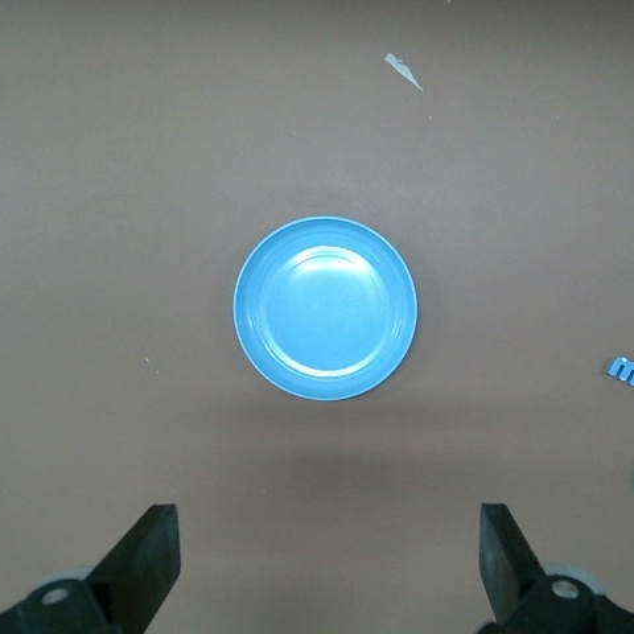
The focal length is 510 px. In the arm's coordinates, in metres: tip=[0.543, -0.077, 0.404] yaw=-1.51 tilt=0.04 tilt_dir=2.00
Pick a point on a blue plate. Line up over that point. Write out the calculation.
Blue plate: at (325, 303)
Where the gripper would land: (367, 341)
Error right in the picture ≈ -0.045 m
Error up in the picture ≈ 0.044 m
Picture right, in the arm's axes = (cos(yaw), sin(yaw)) = (cos(-1.51), sin(-1.51)) = (0.061, -0.998)
Picture up, in the arm's axes = (-sin(yaw), cos(yaw)) = (0.998, 0.061)
Move = error right · picture right + error up · picture up = -0.045 · (0.061, -0.998) + 0.044 · (0.998, 0.061) = (0.041, 0.048) m
Goal = tip + move = (0.543, -0.077) + (0.041, 0.048) = (0.584, -0.029) m
Length of the move = √(0.041² + 0.048²) = 0.063 m
Lined up already (within 0.02 m)? 0.063 ≥ 0.02, so no
